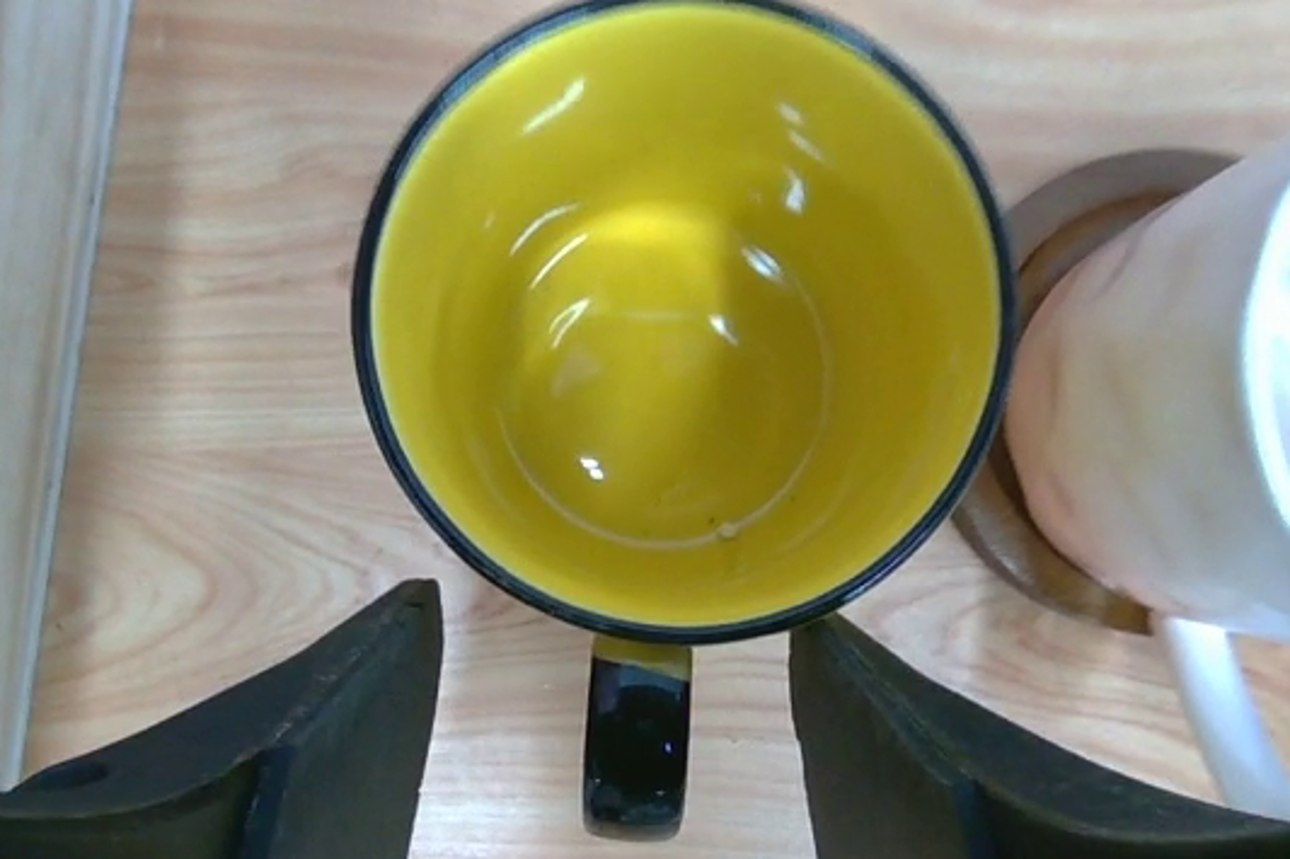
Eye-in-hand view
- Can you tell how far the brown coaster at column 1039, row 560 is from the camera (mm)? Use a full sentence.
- The distance between the lens and the brown coaster at column 1039, row 560 is 208 mm.
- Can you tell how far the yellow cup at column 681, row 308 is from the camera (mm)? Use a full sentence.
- The distance between the lens and the yellow cup at column 681, row 308 is 194 mm.
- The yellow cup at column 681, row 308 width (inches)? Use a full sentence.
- A gripper closing on the yellow cup at column 681, row 308 needs an opening of about 3.4 in.
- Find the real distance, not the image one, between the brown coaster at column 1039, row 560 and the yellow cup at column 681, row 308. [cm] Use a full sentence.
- A string stretched from the brown coaster at column 1039, row 560 to the yellow cup at column 681, row 308 would measure 9.7 cm.
